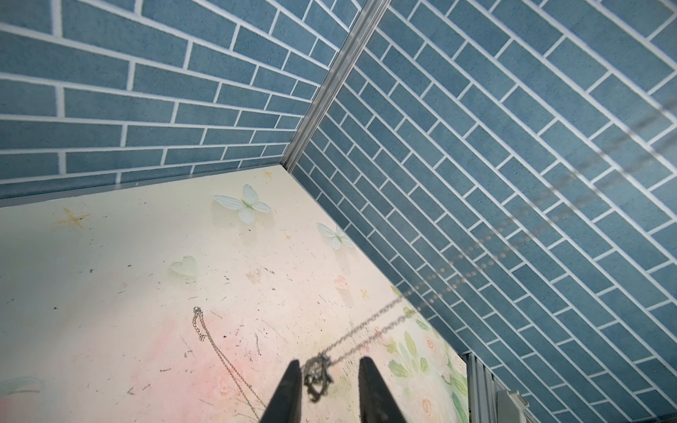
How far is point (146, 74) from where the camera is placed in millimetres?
298

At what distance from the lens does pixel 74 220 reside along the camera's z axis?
0.953ft

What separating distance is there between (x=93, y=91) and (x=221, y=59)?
159mm

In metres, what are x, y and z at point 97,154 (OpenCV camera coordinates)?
(-0.320, -0.093, 0.326)

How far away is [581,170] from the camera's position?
0.448m

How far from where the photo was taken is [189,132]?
402mm

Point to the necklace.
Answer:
(316, 377)

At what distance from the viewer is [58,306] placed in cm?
23.7

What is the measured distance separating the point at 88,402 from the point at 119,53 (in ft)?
1.094

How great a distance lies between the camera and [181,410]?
24.3 cm

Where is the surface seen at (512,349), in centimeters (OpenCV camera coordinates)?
(45.9, 29.0, 59.8)

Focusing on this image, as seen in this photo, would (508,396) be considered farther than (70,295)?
Yes

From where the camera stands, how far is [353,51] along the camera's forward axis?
1.738ft

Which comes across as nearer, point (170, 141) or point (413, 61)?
point (170, 141)

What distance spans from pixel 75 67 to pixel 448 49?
587 mm

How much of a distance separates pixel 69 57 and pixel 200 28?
137mm

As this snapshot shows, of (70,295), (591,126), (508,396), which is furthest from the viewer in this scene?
(508,396)

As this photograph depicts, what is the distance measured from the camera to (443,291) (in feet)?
2.076
